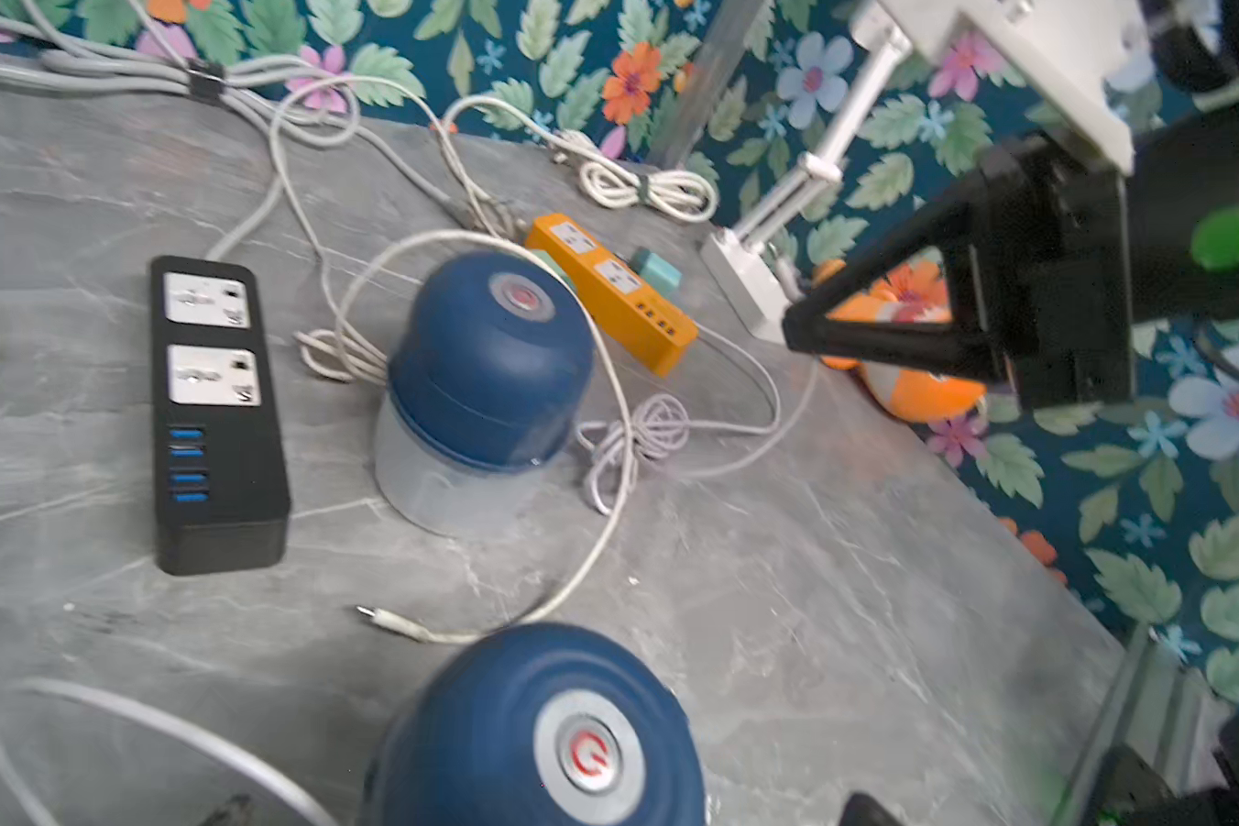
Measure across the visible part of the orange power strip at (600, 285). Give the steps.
Real size: about 15.7 cm
Edge pixels: (532, 227), (682, 355)
Size in pixels = sqrt((682 - 532)^2 + (355 - 227)^2) = 197 px
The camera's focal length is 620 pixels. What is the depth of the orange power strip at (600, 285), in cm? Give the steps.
Distance from the camera = focal length * real size / size in pixels = 620 * 15.7 / 197 = 49.4 cm
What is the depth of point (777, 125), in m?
0.747
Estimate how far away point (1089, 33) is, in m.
0.184
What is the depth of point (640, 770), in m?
0.152
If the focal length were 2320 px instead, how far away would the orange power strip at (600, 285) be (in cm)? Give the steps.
Distance from the camera = focal length * real size / size in pixels = 2320 * 15.7 / 197 = 184.9 cm
